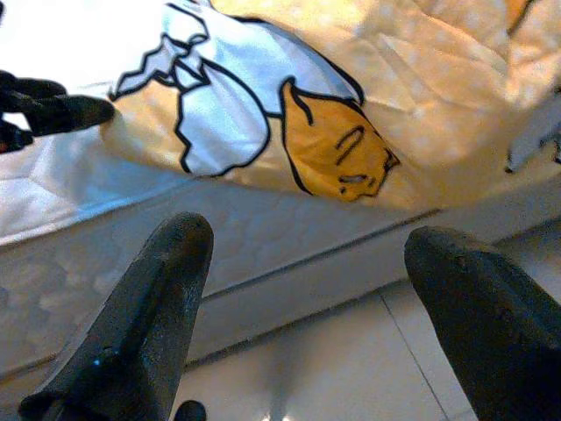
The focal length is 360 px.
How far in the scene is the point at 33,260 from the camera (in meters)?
0.374

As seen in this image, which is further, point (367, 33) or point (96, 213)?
point (96, 213)

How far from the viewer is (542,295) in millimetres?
66

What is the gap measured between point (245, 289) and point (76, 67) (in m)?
0.365

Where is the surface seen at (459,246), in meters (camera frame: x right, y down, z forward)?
(0.041, 0.008, 0.081)

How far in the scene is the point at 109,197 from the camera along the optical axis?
35.2 centimetres

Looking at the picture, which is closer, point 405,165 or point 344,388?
point 405,165

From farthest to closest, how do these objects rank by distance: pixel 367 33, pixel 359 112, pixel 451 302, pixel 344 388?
pixel 344 388
pixel 359 112
pixel 367 33
pixel 451 302

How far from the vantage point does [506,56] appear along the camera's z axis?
1.013 ft

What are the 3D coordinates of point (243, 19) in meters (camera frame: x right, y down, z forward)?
(-0.034, -0.175, 0.329)

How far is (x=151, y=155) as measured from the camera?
0.339 metres

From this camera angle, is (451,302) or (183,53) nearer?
(451,302)

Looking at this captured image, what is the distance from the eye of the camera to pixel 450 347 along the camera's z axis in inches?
3.33

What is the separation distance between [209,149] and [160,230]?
0.851ft

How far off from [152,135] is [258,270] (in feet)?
0.860

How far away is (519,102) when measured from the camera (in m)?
0.311

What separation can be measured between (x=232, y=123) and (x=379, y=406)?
0.585 m

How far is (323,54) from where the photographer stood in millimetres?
316

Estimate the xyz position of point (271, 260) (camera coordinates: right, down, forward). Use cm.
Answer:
(-1.3, 7.5, 51.3)

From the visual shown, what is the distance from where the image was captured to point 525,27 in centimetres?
32.0

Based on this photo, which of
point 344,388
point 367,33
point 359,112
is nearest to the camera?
point 367,33

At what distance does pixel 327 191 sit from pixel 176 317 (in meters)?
0.335

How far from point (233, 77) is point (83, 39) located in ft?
0.660
